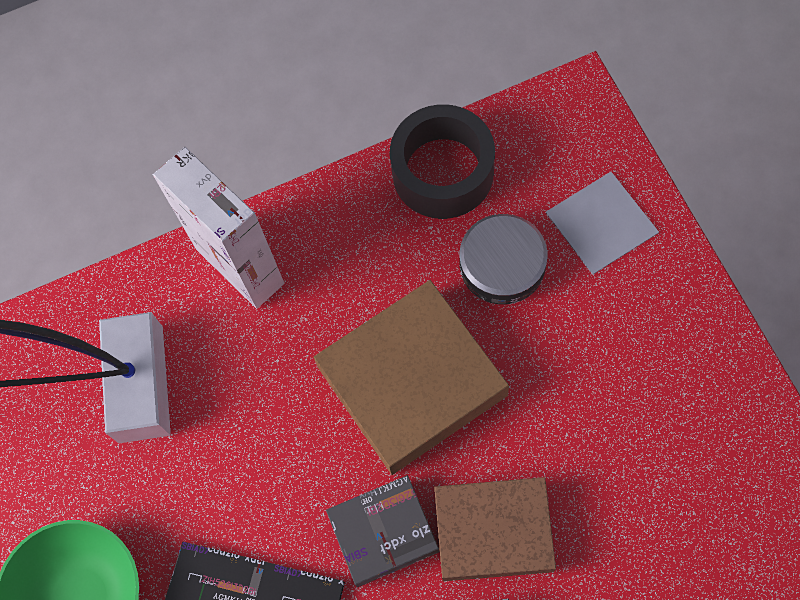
**What's the depth to the can near (503, 259)?**
Approximately 1104 millimetres

**Assess if the box near (411, 376) is at a larger distance from the camera than point (423, 84). True or false?**
False

**how far is it point (294, 570) to the box near (411, 376)**
Approximately 206 millimetres

**Does point (562, 305) or point (7, 383) sit farther from the camera?**
Point (562, 305)

**Find which of point (73, 180) and point (529, 261) lies farther from the camera.**
Point (73, 180)

